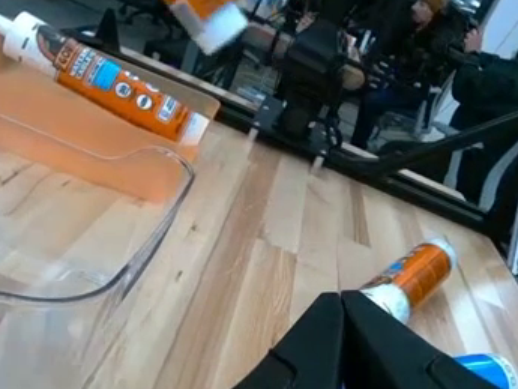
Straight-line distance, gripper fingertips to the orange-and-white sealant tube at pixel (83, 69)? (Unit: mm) 422 mm
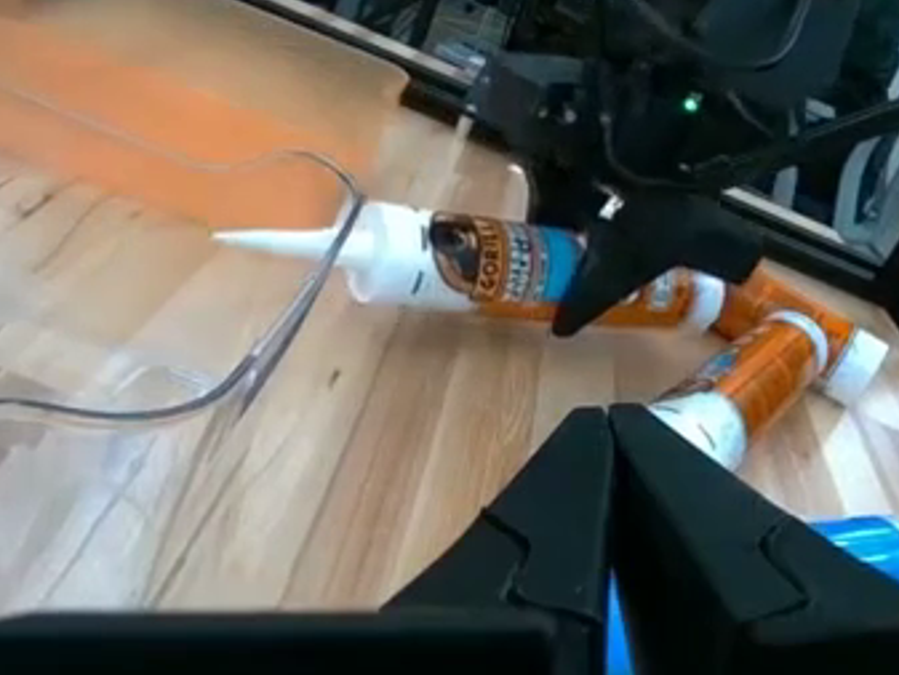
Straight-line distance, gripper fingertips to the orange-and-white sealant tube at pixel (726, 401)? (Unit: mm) 325 mm
